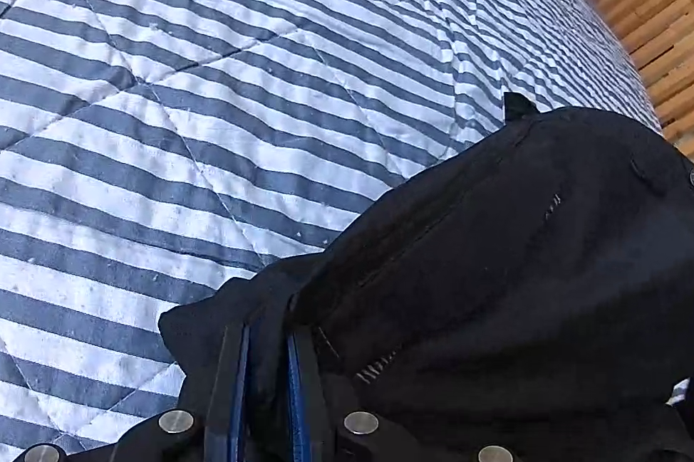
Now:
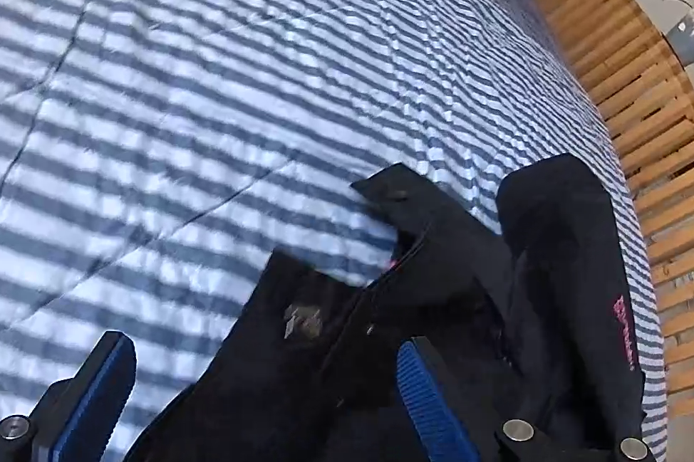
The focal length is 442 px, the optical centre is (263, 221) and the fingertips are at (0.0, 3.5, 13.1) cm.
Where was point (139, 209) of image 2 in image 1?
[125, 55]
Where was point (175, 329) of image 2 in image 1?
[156, 175]
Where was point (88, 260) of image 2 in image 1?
[63, 99]
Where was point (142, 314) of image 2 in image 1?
[119, 155]
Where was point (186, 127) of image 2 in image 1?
out of view
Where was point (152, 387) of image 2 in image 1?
[123, 237]
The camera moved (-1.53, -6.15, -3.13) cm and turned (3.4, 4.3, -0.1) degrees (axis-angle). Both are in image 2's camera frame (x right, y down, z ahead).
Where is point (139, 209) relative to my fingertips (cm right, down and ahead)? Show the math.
Match in image 1: (125, 55)
Lens distortion: too large to triangulate
Depth by eye ~ 22.3 cm
Right of the camera = (x - centre x) * depth / focal length = (139 - 263) * 22.3 / 442 = -6.3 cm
Down from the camera = (y - centre y) * depth / focal length = (209 - 221) * 22.3 / 442 = -0.6 cm
From the fingertips = (right, down, depth) - fingertips = (-6.3, -0.6, 22.3) - (0.0, 3.5, 13.1) = (-6.3, -4.1, 9.2) cm
Between the fingers? no
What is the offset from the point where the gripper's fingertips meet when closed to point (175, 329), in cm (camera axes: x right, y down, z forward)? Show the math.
Match in image 1: (156, 175)
Lens distortion: small
With the camera's turn undone = (156, 175) rotated by (-3.4, -4.3, 0.1) degrees = (121, 200)
Shift in y = 200 - 329 = -129 px
Pixels from centre = 200 - 221 = -21 px
Depth = (focal length * move down - pixels from centre * move ahead) / shift = (442 * (-6.15) - (-21) * (-3.13)) / (-129) = (-2718.3 - 65.73) / (-129) = -2784.03 / (-129) = 21.6 cm
Right of the camera ~ -4.4 cm
Down from the camera ~ 5.5 cm
From the fingertips = (right, down, depth) - fingertips = (-4.4, 5.5, 21.6) - (0.0, 3.5, 13.1) = (-4.4, 2.0, 8.5) cm
Between the fingers? no
